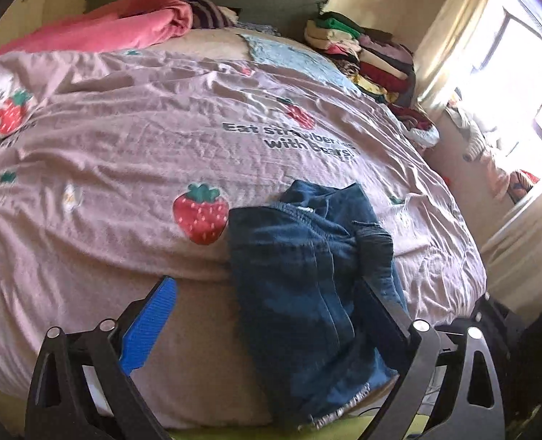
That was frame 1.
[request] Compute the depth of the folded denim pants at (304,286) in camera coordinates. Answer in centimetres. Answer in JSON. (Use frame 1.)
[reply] {"value_cm": 15.6}
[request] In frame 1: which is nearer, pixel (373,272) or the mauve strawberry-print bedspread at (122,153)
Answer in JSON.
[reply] {"value": "pixel (373,272)"}
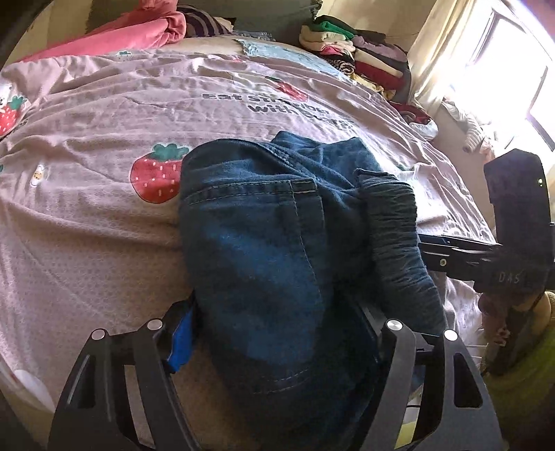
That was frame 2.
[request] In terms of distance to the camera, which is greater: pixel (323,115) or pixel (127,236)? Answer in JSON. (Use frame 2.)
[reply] {"value": "pixel (323,115)"}
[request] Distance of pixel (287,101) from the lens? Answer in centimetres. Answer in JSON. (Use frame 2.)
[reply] {"value_cm": 28.4}
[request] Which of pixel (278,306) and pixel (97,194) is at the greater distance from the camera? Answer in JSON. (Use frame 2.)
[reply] {"value": "pixel (97,194)"}
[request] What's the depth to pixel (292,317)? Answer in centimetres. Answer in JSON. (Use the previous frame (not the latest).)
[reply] {"value_cm": 14.4}
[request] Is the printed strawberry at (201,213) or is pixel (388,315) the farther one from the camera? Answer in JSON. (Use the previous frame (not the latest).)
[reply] {"value": "printed strawberry at (201,213)"}
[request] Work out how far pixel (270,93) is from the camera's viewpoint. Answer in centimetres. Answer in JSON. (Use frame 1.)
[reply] {"value_cm": 40.5}
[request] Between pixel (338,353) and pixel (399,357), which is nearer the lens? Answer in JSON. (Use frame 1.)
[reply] {"value": "pixel (399,357)"}
